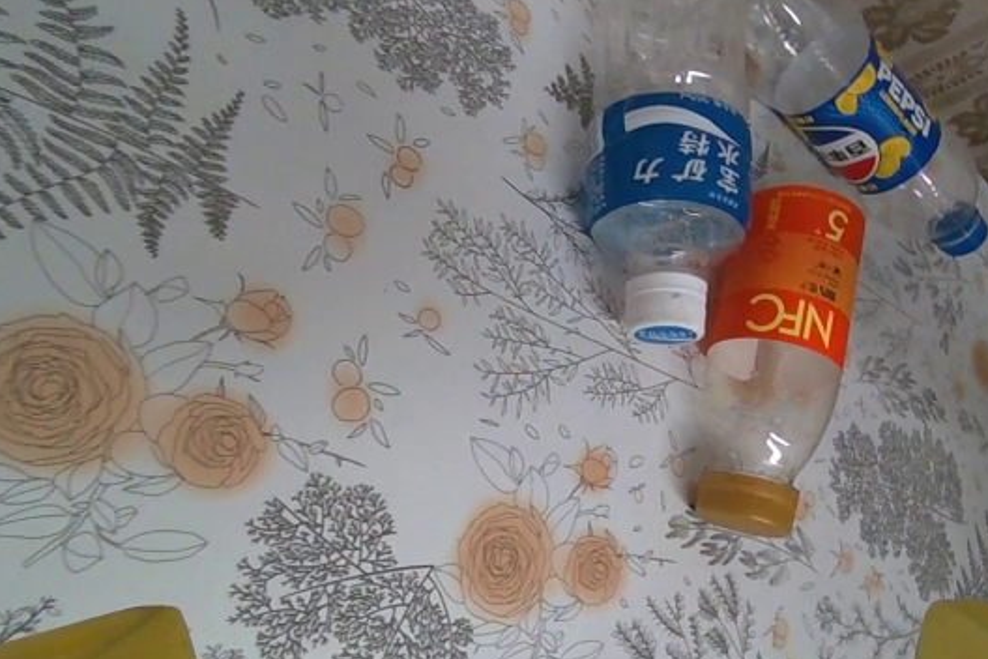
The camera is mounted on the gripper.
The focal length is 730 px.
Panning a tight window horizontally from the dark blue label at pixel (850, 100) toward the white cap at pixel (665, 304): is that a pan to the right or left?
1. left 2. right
1
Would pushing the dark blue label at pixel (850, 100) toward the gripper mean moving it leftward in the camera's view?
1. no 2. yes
2
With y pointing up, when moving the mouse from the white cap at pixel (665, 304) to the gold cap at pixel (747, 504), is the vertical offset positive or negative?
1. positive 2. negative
2
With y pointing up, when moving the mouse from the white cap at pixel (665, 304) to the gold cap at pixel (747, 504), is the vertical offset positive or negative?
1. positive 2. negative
2
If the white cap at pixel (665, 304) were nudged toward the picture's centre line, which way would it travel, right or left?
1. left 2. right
1
